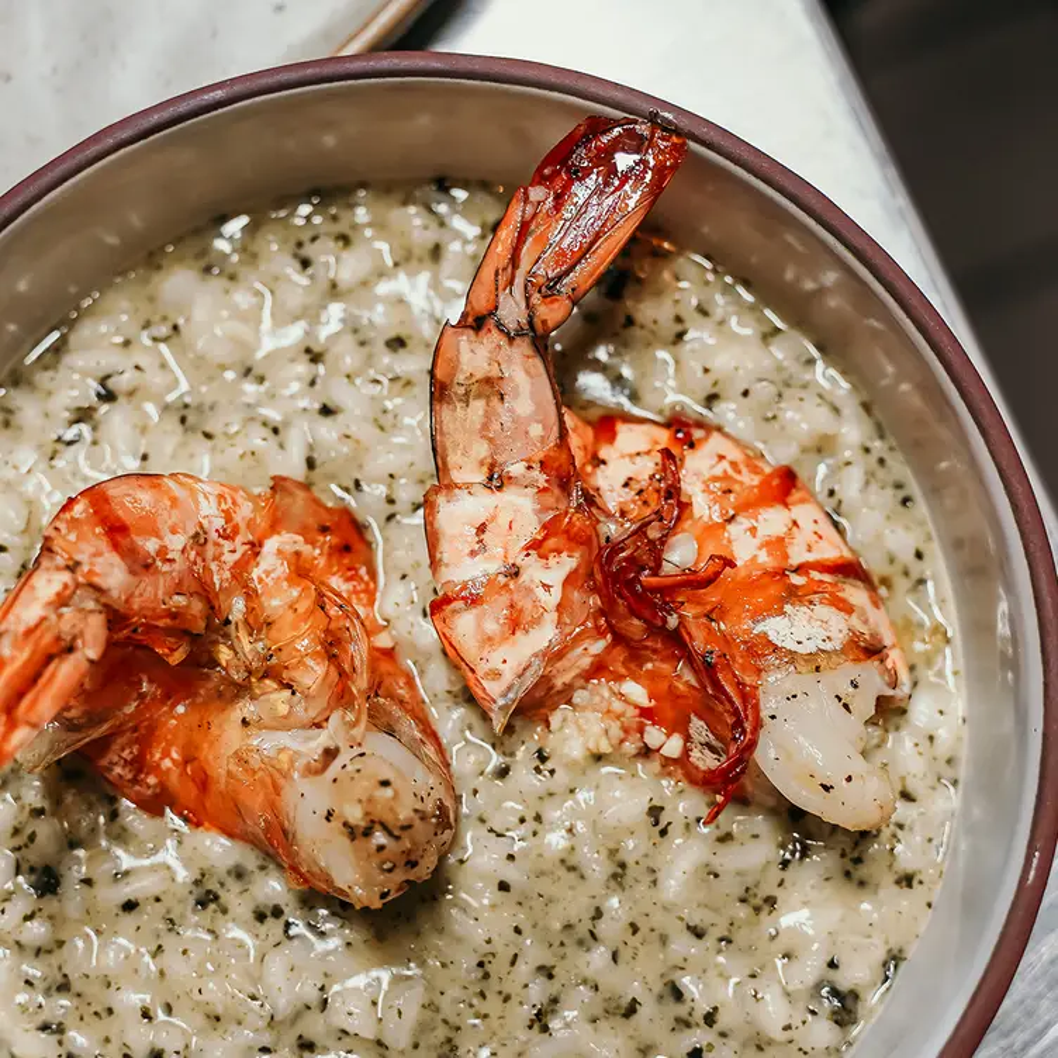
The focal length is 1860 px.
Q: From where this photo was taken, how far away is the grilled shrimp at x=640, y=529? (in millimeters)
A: 248mm
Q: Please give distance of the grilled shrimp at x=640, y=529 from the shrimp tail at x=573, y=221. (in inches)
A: 1.6in
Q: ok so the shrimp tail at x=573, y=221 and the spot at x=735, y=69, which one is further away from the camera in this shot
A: The spot at x=735, y=69
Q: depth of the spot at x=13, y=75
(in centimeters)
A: 28.0cm
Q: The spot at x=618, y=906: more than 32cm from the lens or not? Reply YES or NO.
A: NO
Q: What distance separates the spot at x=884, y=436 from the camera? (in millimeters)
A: 268mm
